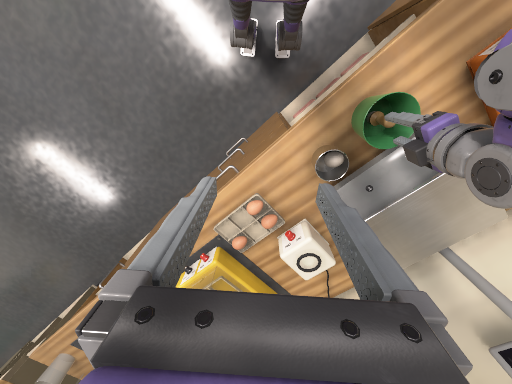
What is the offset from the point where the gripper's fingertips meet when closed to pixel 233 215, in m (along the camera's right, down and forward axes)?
(-0.082, 0.079, 0.508)

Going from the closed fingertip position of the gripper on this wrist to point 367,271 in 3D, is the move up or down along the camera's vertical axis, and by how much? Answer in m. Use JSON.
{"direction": "down", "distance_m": 0.035}

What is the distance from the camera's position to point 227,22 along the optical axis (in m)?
1.158

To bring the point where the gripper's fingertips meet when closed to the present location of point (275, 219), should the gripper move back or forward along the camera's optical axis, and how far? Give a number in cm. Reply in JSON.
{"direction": "forward", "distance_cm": 47.2}

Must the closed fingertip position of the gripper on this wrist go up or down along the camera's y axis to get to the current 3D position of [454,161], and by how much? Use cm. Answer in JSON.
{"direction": "up", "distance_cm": 3.6}

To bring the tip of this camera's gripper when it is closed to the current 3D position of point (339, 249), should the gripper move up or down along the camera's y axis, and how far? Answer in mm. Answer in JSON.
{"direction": "down", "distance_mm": 34}

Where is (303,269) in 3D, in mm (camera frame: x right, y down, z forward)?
(145, 236, 630)

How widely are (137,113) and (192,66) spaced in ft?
1.611

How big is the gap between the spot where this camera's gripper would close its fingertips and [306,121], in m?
0.434

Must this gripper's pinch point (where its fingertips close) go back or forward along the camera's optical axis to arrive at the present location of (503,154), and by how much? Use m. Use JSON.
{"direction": "forward", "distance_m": 0.029}

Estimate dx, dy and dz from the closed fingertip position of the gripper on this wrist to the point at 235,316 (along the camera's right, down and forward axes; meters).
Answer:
(-0.014, 0.034, -0.115)

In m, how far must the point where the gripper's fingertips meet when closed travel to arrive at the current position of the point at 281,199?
0.485

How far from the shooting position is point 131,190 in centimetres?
165.2

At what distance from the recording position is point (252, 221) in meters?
0.676

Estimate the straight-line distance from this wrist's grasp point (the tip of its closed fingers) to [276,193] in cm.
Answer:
47.4

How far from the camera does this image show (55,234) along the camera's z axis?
188.0 cm

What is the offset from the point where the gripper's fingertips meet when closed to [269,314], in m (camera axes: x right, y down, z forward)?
(-0.005, 0.034, -0.114)

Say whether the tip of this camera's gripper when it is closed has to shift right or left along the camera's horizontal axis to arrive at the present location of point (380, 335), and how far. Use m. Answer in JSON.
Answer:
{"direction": "right", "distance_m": 0.022}

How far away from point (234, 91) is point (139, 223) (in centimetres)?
135.1

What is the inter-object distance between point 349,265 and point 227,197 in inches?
22.28
